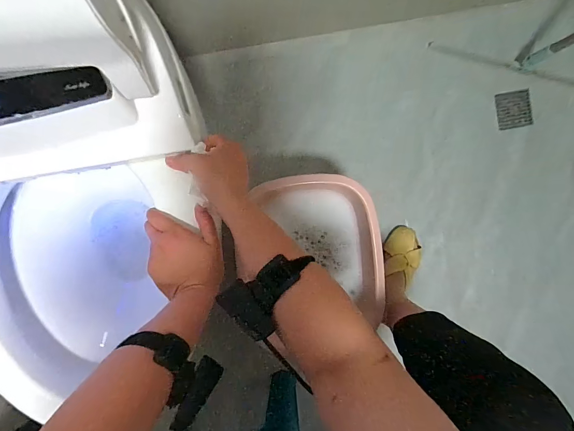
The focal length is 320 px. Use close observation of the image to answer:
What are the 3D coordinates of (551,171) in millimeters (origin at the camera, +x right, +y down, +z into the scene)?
(864, -143, 1036)

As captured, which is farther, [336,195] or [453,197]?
[453,197]

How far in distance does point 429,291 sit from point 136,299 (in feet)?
2.60

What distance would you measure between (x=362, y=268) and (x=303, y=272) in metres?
0.38

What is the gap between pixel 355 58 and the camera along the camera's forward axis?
0.85 meters

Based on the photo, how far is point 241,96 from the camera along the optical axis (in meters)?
0.83

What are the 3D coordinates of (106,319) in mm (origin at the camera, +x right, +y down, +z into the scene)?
(-325, 187, 573)

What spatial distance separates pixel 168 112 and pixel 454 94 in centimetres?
81.3

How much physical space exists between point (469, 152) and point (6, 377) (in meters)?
1.10

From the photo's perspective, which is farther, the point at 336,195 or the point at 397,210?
the point at 397,210

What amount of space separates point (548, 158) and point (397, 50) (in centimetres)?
65.6

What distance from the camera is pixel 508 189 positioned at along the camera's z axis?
3.008 ft

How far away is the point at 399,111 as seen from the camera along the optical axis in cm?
91.4

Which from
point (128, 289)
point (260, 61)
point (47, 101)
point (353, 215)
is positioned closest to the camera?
point (47, 101)

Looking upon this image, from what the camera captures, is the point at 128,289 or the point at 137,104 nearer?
the point at 137,104

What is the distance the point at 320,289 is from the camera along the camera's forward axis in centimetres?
34.2

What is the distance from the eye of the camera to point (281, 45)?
0.81 metres

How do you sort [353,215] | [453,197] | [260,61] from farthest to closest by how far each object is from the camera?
[453,197] → [260,61] → [353,215]

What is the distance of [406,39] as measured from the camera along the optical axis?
0.84 metres

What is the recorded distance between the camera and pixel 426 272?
94.8 cm

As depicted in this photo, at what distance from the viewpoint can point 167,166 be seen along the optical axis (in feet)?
1.44

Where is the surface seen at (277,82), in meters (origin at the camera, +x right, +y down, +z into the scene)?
(-0.025, -0.349, 0.832)

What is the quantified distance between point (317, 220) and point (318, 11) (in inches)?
20.70
